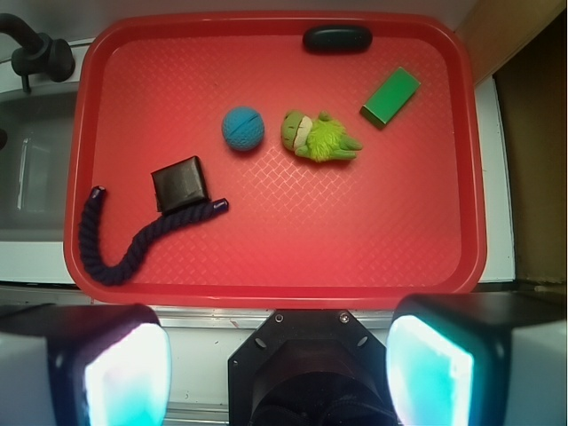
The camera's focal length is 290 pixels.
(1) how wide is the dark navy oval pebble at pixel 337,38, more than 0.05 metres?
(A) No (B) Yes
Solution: A
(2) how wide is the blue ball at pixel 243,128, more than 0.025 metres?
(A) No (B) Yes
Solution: B
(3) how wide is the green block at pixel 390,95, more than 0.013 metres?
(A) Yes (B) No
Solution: A
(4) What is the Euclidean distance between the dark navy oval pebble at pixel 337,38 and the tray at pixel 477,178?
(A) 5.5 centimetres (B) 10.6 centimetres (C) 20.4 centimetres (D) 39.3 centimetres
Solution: C
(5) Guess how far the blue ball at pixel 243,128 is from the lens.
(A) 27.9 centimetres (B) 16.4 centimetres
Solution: A
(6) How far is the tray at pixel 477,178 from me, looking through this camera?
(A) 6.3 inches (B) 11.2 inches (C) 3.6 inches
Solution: B
